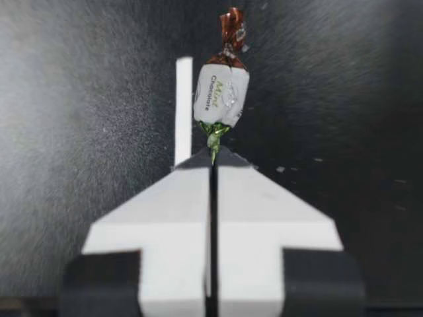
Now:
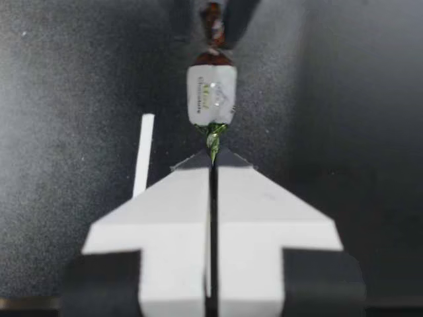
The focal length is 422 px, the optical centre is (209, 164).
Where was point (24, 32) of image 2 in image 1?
out of view
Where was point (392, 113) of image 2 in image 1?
out of view
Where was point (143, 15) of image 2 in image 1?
out of view
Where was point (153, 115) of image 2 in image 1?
[189, 60]
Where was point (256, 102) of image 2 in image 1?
[332, 24]
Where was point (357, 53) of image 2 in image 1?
out of view
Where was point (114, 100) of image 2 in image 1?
[135, 44]
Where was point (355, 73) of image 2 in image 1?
out of view
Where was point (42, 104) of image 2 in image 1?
[42, 62]
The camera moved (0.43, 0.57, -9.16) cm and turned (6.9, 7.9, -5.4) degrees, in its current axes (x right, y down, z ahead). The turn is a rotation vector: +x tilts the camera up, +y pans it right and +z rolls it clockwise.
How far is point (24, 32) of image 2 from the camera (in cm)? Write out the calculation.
In image 1: out of view, so can't triangulate
Depth ≈ 32.7 cm
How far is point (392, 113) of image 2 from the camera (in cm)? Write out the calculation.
In image 1: out of view, so can't triangulate
Depth ≈ 38.2 cm
